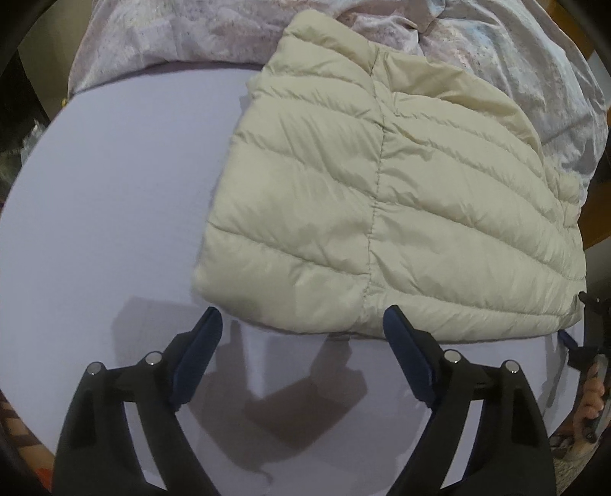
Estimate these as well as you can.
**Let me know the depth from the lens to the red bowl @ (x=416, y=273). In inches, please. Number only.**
Red bowl not visible.

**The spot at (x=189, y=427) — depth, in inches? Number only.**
4

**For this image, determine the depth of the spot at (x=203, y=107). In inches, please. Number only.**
8

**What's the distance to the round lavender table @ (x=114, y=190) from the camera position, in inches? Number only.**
6

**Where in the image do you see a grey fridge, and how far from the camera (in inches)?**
No grey fridge visible.

